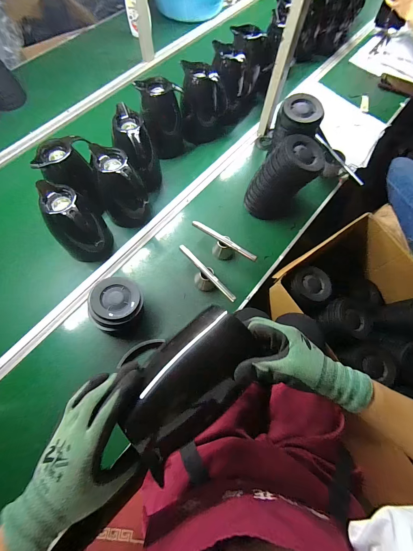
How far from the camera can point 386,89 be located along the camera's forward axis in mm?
1038

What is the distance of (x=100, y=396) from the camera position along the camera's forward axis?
0.295m

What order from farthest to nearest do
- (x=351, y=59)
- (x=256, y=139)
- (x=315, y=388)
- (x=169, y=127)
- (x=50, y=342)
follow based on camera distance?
1. (x=351, y=59)
2. (x=256, y=139)
3. (x=169, y=127)
4. (x=50, y=342)
5. (x=315, y=388)

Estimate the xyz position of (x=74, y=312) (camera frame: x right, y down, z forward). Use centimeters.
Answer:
(-34.5, 9.6, 65.5)

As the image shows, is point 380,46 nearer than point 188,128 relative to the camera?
No

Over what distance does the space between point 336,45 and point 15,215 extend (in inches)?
58.73

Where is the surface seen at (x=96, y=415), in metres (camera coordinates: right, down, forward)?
(-0.124, 0.157, 0.283)

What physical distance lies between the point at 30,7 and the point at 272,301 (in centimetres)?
193.4

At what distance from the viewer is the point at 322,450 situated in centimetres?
49.3

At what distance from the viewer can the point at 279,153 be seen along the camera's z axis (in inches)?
24.32

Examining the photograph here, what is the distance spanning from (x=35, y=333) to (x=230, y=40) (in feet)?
3.408

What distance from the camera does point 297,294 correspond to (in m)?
0.707

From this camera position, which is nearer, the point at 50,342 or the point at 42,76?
the point at 50,342

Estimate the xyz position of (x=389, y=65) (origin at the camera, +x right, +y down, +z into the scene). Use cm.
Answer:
(79.1, -90.4, 108.6)

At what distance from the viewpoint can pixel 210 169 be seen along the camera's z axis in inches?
33.86

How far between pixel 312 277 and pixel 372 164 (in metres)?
1.239

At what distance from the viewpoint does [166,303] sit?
2.214ft

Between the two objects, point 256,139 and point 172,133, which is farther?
point 256,139

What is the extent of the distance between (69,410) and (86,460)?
0.066 meters

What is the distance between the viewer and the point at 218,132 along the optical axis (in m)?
0.884

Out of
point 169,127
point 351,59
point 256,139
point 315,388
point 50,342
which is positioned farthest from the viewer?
point 351,59

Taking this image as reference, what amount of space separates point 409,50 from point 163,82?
122.5 centimetres

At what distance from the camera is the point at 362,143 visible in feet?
3.001
